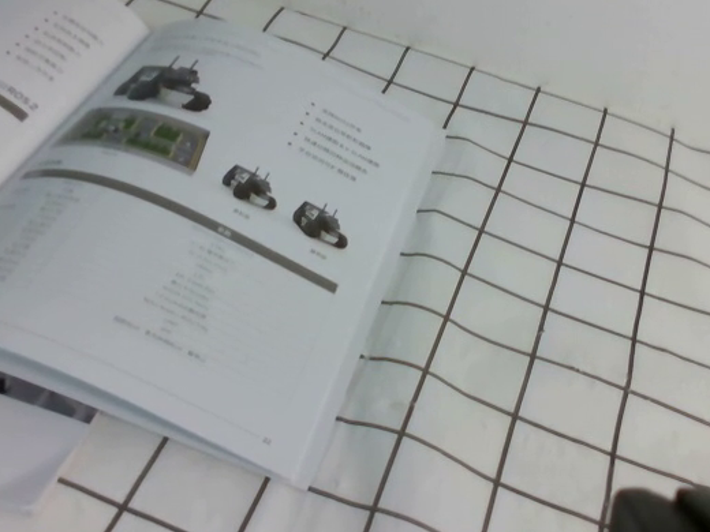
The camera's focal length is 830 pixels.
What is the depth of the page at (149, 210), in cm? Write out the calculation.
Physical size ≈ 20.1 cm
Edges: (26, 165), (379, 294)
Size in the image = √((379 − 26)² + (294 − 165)²) = 376 px
Depth = focal length × physical size ÷ size in the image = 830 × 20.1 ÷ 376 = 44.4 cm
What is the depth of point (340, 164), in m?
0.477
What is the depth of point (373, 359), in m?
0.400
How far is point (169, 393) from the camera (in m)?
0.361
